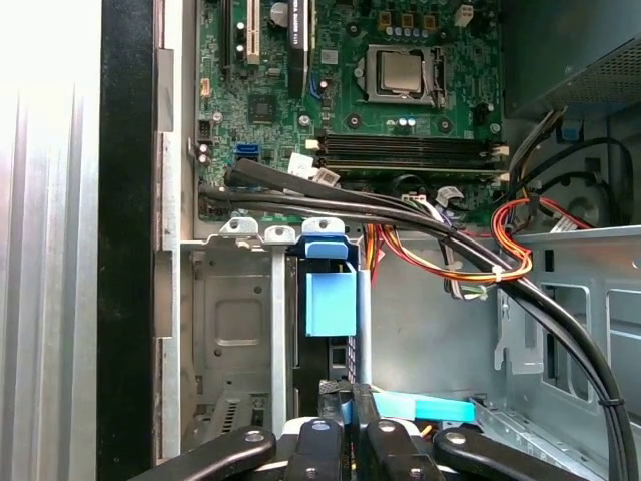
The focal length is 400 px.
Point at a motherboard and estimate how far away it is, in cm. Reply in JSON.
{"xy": [373, 92], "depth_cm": 30.9}
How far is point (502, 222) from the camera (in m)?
0.30
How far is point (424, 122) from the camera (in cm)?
31.6
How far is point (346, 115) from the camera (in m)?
0.31
